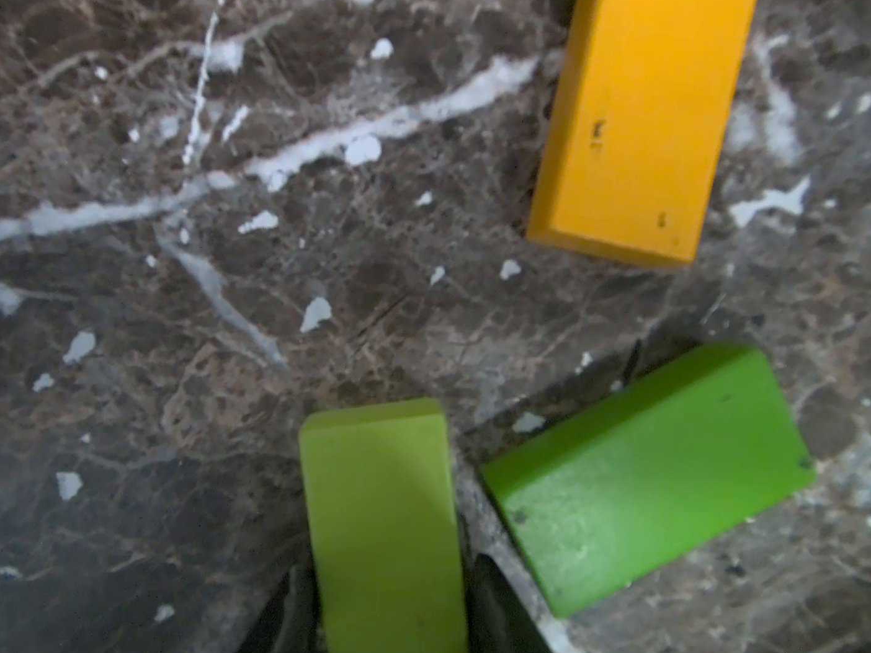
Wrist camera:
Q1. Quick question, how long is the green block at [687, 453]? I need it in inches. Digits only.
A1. 2.3

